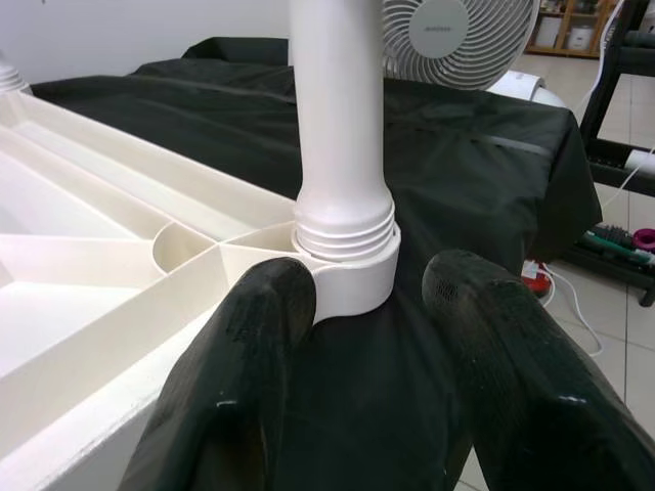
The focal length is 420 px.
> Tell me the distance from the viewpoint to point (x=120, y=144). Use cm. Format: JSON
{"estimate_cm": 33.5}
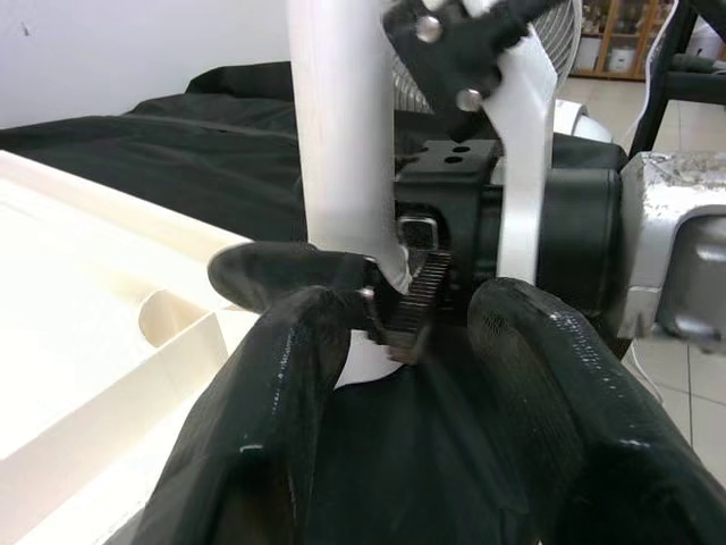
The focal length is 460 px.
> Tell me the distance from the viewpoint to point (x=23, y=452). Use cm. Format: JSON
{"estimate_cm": 14.5}
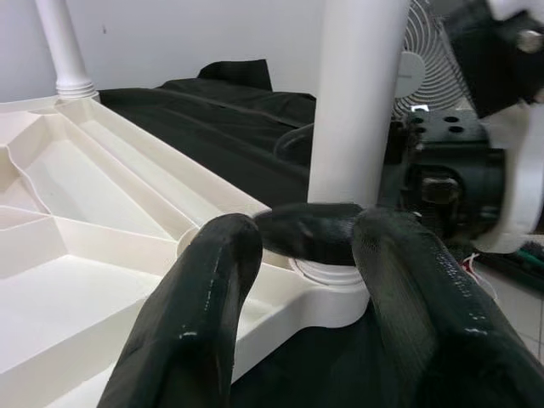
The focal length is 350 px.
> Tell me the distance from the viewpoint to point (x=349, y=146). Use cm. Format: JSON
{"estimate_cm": 17.5}
